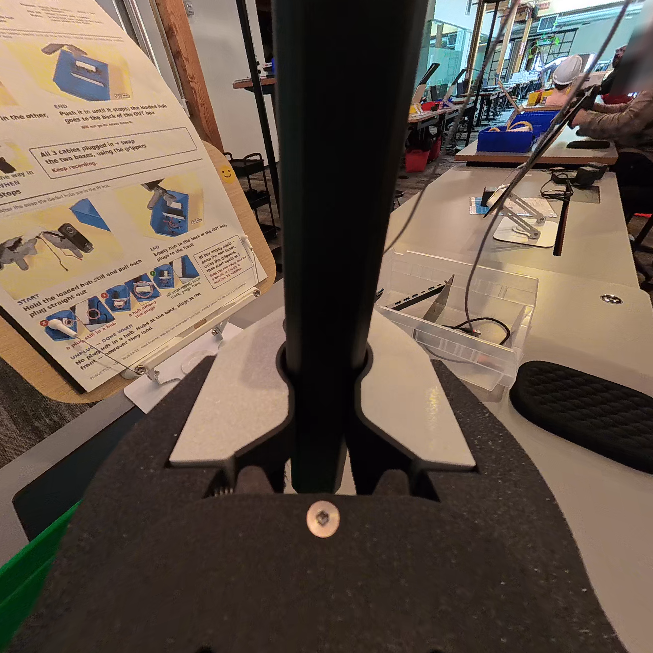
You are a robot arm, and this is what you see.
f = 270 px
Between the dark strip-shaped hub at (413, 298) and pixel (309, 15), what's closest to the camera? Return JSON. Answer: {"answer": "pixel (309, 15)"}
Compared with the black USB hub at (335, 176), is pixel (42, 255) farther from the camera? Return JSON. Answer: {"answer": true}
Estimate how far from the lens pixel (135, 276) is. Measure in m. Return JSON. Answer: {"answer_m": 0.331}
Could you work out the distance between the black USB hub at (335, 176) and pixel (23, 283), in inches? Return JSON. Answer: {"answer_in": 14.3}
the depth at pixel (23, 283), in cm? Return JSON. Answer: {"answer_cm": 26.5}
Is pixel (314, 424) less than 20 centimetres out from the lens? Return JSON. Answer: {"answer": true}
